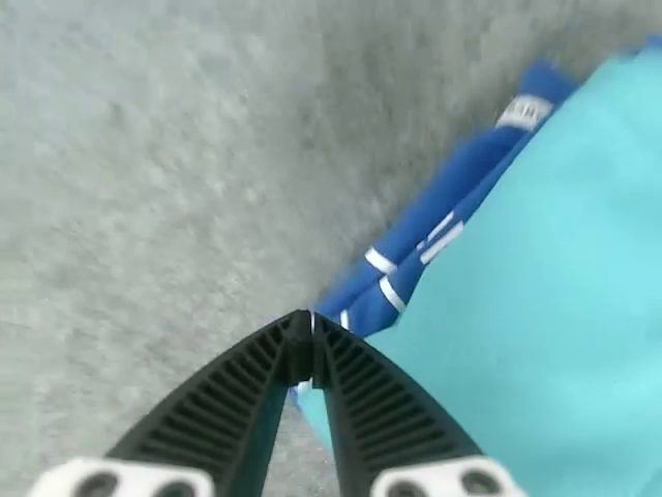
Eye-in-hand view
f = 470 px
Prompt: distance camera the spot at (80, 342)
a: 210 millimetres b: 411 millimetres c: 803 millimetres
Response: a: 210 millimetres

Prompt: Please tell me the depth of the spot at (318, 281) as seen from the camera.
a: 192 millimetres b: 135 millimetres
Response: a: 192 millimetres

Prompt: Compute the depth difference, the spot at (6, 27) minus the spot at (264, 389).
a: 209 millimetres b: 101 millimetres c: 49 millimetres
Response: b: 101 millimetres

